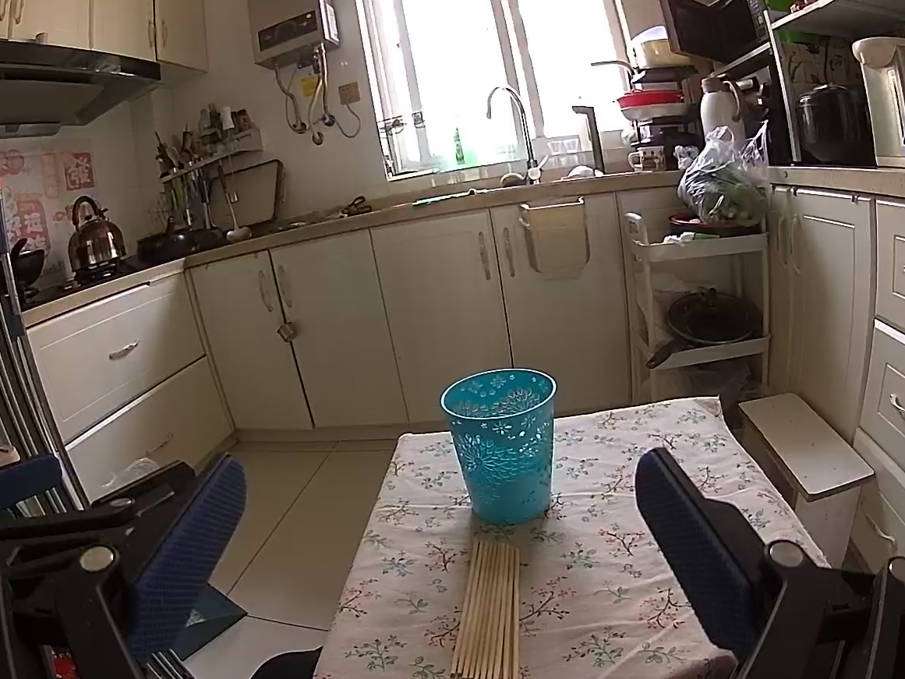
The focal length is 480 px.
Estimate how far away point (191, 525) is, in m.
0.08
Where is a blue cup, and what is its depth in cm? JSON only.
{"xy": [503, 485], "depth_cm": 52.2}
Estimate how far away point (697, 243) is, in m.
1.02
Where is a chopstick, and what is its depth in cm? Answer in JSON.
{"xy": [486, 647], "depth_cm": 36.4}
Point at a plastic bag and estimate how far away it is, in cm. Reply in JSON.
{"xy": [720, 189], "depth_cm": 97.0}
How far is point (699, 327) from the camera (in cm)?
118.3
